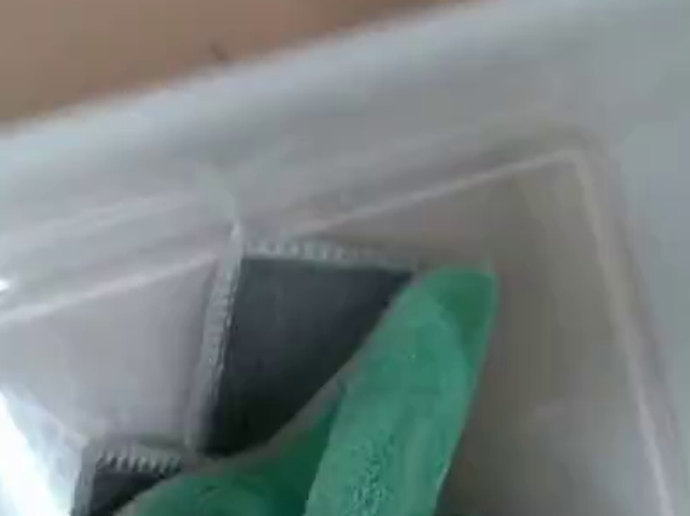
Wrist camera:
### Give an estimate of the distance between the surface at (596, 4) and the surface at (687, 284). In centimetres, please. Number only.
7.7

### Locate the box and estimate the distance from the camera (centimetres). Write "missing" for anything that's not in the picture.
(651, 87), 18.1 centimeters

